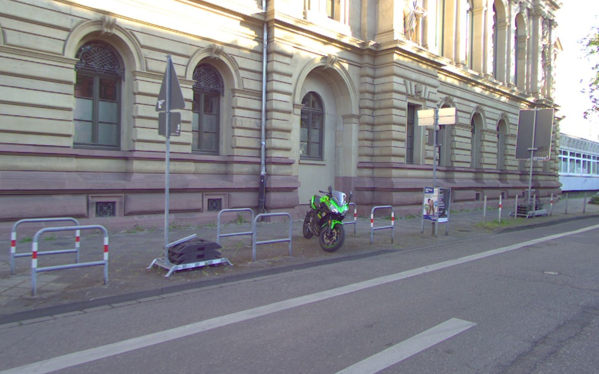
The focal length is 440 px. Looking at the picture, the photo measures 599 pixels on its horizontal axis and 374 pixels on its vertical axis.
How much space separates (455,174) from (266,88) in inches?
418

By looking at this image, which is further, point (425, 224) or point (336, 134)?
point (336, 134)

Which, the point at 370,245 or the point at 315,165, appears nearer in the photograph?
the point at 370,245

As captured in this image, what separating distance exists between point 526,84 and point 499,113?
5571 mm

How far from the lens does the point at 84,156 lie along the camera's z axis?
9216 millimetres

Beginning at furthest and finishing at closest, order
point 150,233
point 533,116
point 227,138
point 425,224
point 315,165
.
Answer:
point 533,116 → point 315,165 → point 425,224 → point 227,138 → point 150,233

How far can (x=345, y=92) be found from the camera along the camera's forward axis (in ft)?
50.5

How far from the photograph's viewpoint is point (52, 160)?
27.5 feet

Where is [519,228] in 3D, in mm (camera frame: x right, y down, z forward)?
(6785, 1251, 14583)

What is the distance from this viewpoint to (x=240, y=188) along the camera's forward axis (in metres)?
12.0

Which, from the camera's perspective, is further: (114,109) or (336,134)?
(336,134)

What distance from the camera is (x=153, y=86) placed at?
9889 mm

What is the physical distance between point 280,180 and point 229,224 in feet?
7.05

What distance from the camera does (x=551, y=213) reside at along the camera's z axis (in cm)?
1949

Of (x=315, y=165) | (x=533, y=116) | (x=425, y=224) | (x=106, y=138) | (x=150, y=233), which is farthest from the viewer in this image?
(x=533, y=116)

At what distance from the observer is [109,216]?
9256 millimetres

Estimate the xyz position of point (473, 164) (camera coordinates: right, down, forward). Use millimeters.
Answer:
(8267, -1035, 22107)

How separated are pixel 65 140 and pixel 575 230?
47.9ft

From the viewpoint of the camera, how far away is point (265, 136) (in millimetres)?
12558

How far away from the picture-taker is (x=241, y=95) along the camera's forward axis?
12070 millimetres

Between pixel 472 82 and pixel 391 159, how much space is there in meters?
7.66

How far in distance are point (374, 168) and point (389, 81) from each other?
296 centimetres

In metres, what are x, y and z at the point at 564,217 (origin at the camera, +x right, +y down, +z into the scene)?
(10.19, 1.11, 18.37)
